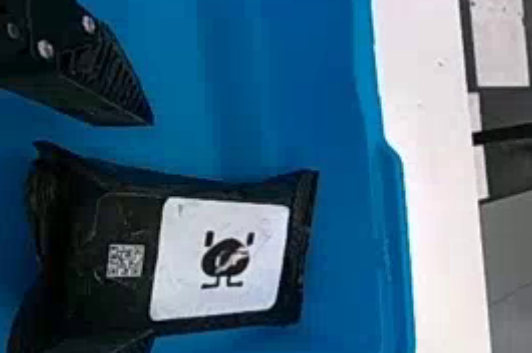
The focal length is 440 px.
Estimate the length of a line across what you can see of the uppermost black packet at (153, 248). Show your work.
Physical span ≈ 12.5 cm
Edge pixels: (34, 236), (304, 265)
Span in pixels = √((304 − 34)² + (265 − 236)²) = 272 px
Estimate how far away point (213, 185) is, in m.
0.20
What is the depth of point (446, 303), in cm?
35.6
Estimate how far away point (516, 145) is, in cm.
180.4
